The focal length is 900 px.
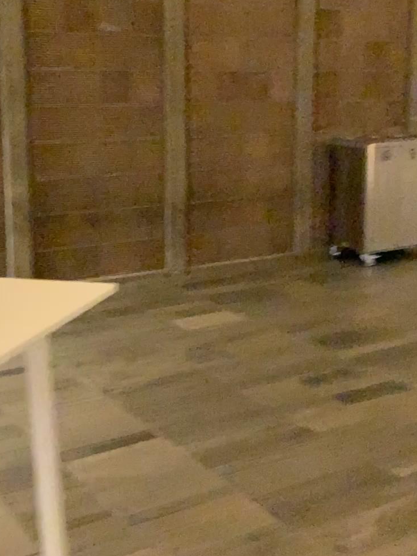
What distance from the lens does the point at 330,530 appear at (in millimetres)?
3144

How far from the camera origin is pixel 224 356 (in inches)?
197

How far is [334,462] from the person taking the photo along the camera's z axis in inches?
145

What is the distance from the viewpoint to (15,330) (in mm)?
1379

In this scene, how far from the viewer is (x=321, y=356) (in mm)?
4969

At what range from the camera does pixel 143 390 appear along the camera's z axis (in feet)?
14.8

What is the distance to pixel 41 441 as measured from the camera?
5.33 feet
